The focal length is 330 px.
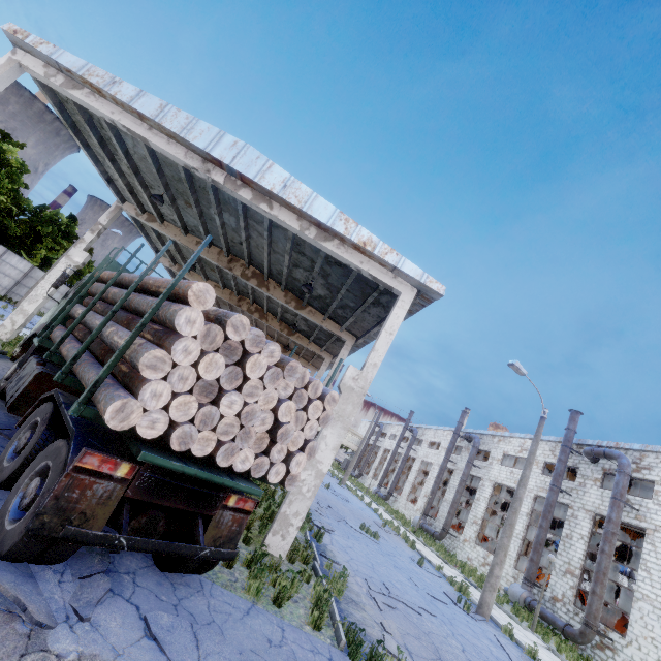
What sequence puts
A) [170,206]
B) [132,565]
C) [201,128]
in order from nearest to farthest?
[132,565] → [201,128] → [170,206]

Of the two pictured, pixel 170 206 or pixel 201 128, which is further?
pixel 170 206

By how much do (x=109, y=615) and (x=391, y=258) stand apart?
9061mm

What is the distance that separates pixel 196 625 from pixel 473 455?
31.7m

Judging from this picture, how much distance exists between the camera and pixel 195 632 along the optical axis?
402 cm

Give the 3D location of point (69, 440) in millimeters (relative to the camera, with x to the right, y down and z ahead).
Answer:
(-3215, 1356, 4074)

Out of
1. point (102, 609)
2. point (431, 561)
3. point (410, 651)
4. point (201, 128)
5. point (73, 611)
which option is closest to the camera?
point (73, 611)

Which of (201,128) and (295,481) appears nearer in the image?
(295,481)

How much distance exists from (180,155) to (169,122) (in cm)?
86

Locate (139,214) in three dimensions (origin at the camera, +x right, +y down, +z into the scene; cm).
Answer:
(-928, -566, 1609)

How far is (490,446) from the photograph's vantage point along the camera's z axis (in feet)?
102

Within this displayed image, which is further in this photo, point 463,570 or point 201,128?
point 463,570

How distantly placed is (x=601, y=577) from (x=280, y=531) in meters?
18.8

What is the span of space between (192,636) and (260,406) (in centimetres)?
276

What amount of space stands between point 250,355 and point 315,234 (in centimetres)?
638

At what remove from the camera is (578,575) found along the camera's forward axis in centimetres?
1870

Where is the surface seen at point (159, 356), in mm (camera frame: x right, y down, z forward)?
(-1866, 287, 3607)

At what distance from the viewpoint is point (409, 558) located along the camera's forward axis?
16453mm

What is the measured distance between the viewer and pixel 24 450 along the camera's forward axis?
464 cm

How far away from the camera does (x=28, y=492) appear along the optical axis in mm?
3840

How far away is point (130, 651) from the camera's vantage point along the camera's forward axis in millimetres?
3389

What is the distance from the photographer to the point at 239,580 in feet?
19.1

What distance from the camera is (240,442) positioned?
448 cm
